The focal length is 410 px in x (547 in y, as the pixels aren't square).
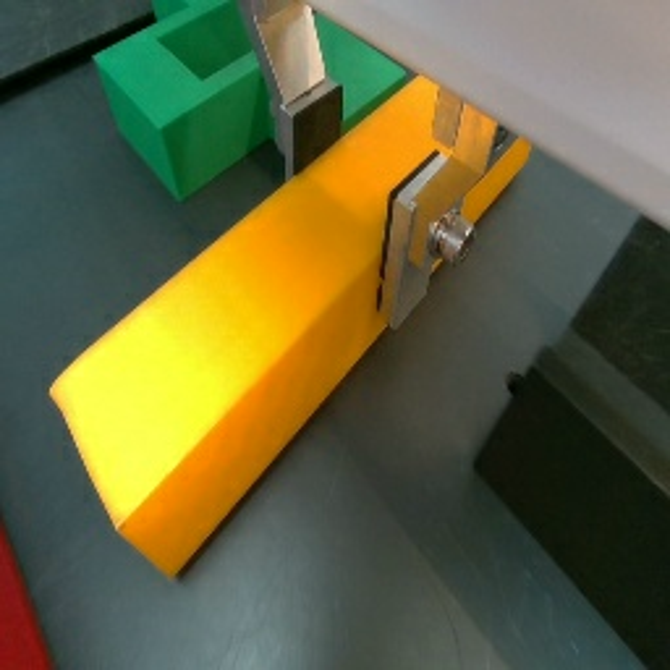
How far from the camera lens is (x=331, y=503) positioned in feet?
0.425

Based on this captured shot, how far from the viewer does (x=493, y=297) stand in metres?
0.167

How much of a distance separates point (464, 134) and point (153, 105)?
135 millimetres

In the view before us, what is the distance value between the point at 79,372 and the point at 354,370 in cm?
8.7

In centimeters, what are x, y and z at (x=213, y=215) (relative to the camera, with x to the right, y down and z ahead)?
(-5.2, -4.2, 18.6)

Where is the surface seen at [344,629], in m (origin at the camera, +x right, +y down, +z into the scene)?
(0.005, 0.061, 0.114)

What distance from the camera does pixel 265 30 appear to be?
114 millimetres

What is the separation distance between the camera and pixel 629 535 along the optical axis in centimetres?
9.5

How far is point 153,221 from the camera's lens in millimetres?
184

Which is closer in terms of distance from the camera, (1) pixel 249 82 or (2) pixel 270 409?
(2) pixel 270 409

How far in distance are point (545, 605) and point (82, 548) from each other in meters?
0.138

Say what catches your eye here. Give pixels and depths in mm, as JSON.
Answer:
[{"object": "green zigzag block", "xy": [184, 105], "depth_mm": 172}]

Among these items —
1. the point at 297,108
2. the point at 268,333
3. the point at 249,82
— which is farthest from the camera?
the point at 249,82

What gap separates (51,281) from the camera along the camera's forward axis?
0.168 metres

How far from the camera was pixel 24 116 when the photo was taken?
218mm

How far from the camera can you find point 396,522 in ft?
0.417

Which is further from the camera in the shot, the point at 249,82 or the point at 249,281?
the point at 249,82

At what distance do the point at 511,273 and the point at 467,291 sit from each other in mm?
22
